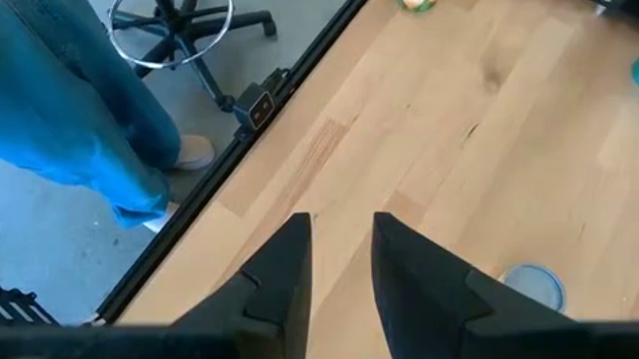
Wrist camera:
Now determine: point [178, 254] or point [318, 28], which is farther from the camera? The farther one is point [318, 28].
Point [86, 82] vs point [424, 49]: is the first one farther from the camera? yes
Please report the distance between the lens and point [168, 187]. The camera is 127.4 centimetres from point [168, 187].
